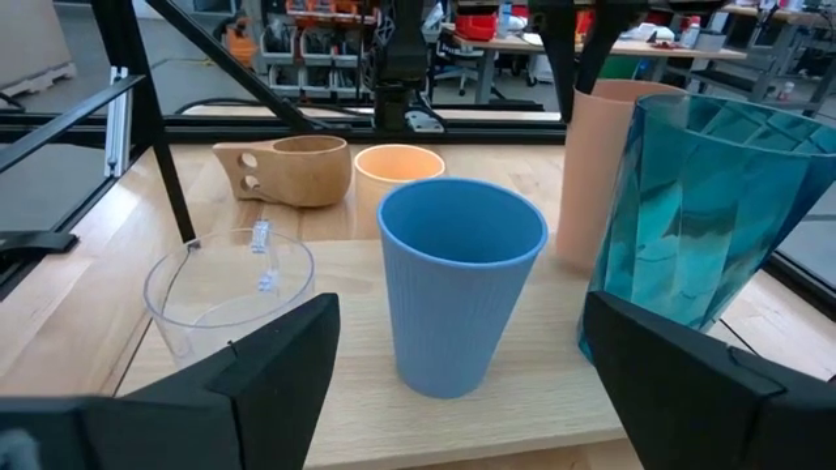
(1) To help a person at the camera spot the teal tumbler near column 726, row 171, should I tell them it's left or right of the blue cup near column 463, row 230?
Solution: right
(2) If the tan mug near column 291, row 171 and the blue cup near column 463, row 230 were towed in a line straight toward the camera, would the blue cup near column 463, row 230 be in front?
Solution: yes
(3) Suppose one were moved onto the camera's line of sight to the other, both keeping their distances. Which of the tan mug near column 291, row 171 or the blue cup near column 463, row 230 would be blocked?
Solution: the tan mug
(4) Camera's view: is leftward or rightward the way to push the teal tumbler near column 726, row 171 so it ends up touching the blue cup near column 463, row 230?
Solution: leftward
